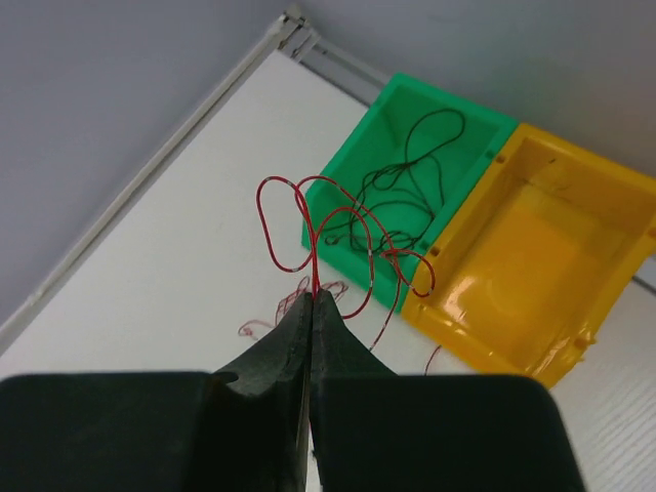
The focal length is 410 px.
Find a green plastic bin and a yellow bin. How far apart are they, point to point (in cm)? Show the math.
Green plastic bin: at (374, 146), depth ≈ 38.1 cm
Yellow bin: at (534, 260), depth ≈ 35.4 cm
Difference across the image ≈ 17.4 cm
Depth difference = 38.1 - 35.4 = 2.7 cm
Straight-line distance = √(difference across the image² + depth difference²) = √(17.4² + 2.7²) = 17.6 cm
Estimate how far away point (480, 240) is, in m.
0.371
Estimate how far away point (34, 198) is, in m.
0.494
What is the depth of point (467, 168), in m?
0.393
